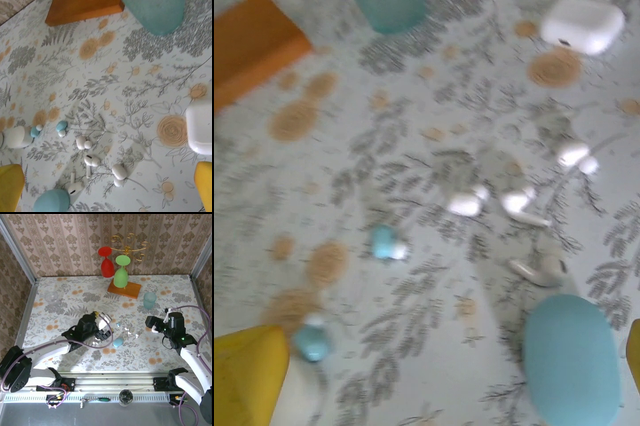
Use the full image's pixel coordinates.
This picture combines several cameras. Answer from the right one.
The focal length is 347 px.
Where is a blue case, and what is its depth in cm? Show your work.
Position in the image: (570, 358)
Edges: (523, 360), (618, 360)
Apparent size = 618 − 523 = 95 px
Actual size ≈ 4.1 cm
Depth = focal length × actual size / apparent size = 347 × 4.1 / 95 = 15.0 cm
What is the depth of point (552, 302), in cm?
16.6
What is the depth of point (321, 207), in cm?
24.9
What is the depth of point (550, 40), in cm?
27.2
